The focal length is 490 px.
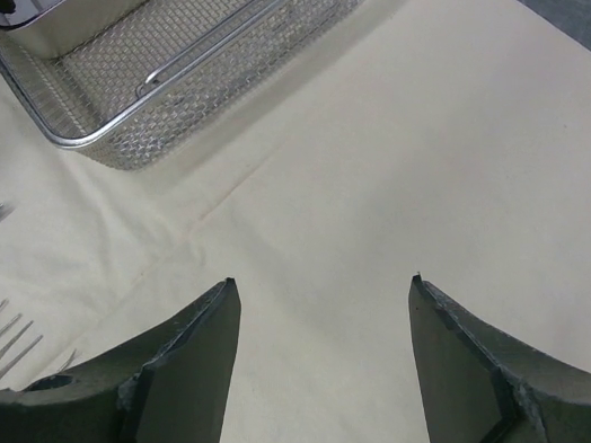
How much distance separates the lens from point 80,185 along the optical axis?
36.5cm

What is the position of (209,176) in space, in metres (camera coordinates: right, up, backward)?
(-0.060, 0.032, -0.352)

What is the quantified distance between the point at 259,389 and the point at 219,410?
190 millimetres

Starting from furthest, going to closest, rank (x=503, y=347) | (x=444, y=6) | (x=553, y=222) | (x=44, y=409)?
(x=444, y=6), (x=553, y=222), (x=503, y=347), (x=44, y=409)

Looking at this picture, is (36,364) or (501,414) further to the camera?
(36,364)

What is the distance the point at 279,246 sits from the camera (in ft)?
1.076

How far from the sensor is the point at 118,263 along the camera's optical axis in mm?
342

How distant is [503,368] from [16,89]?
0.345 metres

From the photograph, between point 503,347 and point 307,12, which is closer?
point 503,347

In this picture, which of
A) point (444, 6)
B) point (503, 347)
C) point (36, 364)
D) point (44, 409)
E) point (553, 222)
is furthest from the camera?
point (444, 6)

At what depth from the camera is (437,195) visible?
322mm

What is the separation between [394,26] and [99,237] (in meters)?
0.264

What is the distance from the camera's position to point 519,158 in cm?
32.1

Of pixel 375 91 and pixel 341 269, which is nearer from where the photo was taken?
pixel 341 269

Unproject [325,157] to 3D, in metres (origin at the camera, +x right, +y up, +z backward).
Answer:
(0.022, 0.045, -0.342)

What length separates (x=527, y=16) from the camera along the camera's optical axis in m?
0.353

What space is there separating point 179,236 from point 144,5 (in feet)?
0.657

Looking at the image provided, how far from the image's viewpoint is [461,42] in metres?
0.354

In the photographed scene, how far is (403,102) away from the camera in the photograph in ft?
1.136

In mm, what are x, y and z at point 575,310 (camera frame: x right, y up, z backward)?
(172, -55, -286)

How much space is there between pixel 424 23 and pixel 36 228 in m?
0.321

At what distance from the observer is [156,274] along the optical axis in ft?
1.099

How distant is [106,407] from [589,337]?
0.300m
